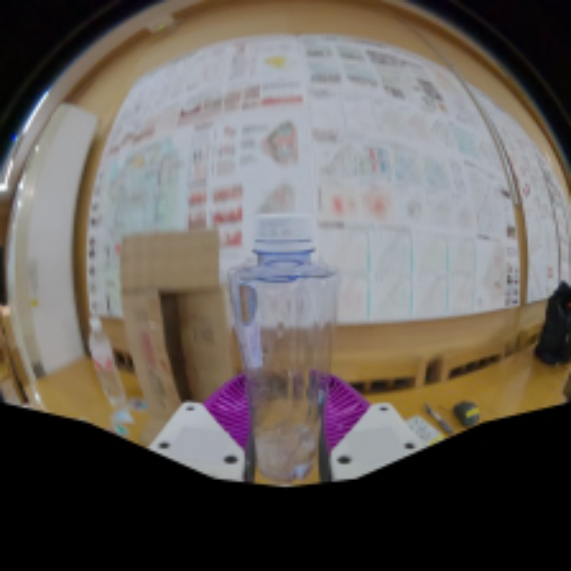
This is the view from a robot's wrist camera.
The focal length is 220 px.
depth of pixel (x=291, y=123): 19.5 inches
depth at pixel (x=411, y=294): 20.2 inches
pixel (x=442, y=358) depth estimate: 19.9 inches
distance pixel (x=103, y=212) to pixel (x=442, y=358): 48.4 inches
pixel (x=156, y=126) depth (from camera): 20.8 inches
